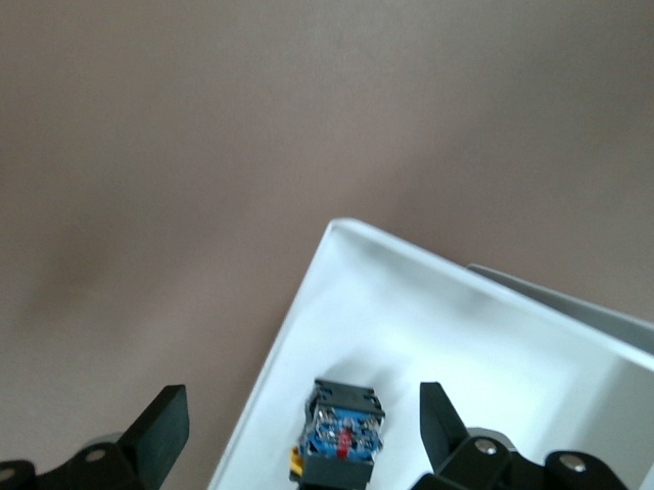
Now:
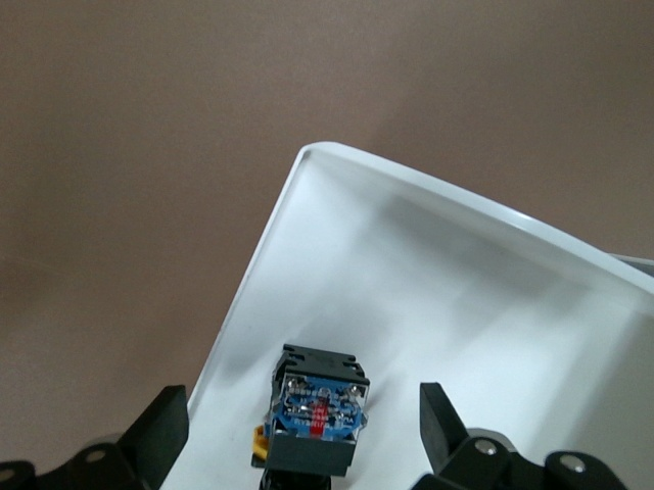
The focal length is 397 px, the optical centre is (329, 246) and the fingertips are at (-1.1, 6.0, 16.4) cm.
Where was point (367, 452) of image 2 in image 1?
[383, 471]
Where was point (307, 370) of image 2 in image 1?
[334, 403]
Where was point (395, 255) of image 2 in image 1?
[408, 307]
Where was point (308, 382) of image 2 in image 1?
[335, 413]
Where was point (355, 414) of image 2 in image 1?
[373, 440]
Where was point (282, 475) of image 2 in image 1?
[314, 487]
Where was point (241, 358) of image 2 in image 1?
[279, 390]
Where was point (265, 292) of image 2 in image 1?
[299, 336]
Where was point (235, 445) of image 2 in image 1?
[275, 461]
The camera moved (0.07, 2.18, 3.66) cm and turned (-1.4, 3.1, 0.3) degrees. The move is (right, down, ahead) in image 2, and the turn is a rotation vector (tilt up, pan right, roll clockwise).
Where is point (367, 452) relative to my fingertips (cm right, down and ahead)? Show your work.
In image 1: (383, 471)
Lens distortion: small
Corrected for the turn = (383, 471) rotated by (1.4, -3.1, -0.3) degrees = (362, 457)
Shift in x = 362 - 367 = -5 px, too small to triangulate
Estimated depth ≈ 18.3 cm
Right of the camera = (x - centre x) × depth / focal length = (367 - 329) × 18.3 / 397 = 1.8 cm
Down from the camera = (y - centre y) × depth / focal length = (452 - 246) × 18.3 / 397 = 9.5 cm
From the fingertips = (right, down, depth) - fingertips = (1.8, 9.5, 18.3) - (-1.1, 6.0, 16.4) = (2.9, 3.5, 1.9) cm
Between the fingers? no
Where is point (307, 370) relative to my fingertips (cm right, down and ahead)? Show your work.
In image 1: (334, 403)
Lens distortion: small, but the shift is too small to rely on once the turn is undone
Estimated depth ≈ 14.7 cm
Right of the camera = (x - centre x) × depth / focal length = (307 - 329) × 14.7 / 397 = -0.8 cm
Down from the camera = (y - centre y) × depth / focal length = (370 - 246) × 14.7 / 397 = 4.6 cm
From the fingertips = (right, down, depth) - fingertips = (-0.8, 4.6, 14.7) - (-1.1, 6.0, 16.4) = (0.3, -1.4, -1.7) cm
Between the fingers? maybe
